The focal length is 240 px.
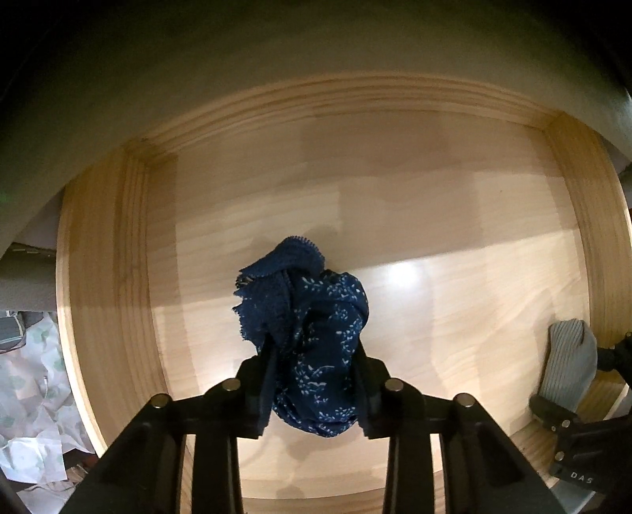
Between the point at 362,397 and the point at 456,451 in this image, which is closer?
the point at 456,451

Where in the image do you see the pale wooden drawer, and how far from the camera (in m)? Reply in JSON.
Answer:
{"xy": [435, 190], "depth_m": 0.133}

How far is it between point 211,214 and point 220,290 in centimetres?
4.8

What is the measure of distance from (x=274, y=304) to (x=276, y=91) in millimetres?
132

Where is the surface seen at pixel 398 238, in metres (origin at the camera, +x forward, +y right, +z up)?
(0.132, 0.050, 0.019)

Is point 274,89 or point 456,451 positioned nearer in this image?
point 456,451

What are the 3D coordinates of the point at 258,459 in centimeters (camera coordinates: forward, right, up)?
(12.4, -3.6, -12.6)

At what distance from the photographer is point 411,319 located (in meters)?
0.128

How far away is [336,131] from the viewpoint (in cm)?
14.1

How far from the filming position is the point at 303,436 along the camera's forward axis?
0.125m

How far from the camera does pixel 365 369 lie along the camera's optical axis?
8.7 centimetres

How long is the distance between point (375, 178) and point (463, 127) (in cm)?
9.6

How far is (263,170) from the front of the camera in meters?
0.142

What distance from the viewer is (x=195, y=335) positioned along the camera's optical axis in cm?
13.5

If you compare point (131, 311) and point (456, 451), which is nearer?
point (456, 451)

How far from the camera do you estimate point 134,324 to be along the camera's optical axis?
0.121m

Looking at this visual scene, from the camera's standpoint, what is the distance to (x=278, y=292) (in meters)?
0.101

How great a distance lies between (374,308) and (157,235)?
15.0 centimetres
